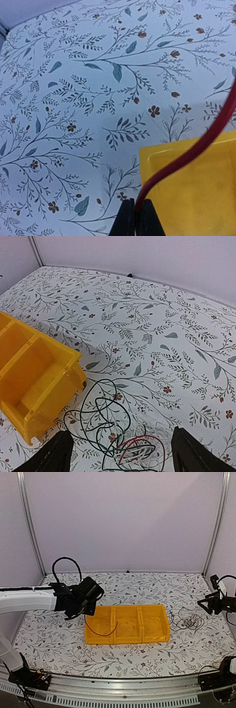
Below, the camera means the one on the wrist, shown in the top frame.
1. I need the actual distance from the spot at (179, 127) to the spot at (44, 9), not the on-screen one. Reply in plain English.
Measured point to point, the spot at (179, 127) and the spot at (44, 9) are 486 mm apart.
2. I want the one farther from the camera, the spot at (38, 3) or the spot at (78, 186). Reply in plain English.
Of the spot at (38, 3) and the spot at (78, 186), the more distant from the viewpoint is the spot at (38, 3).
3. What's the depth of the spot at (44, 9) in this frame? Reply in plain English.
The range from the camera to the spot at (44, 9) is 437 mm.
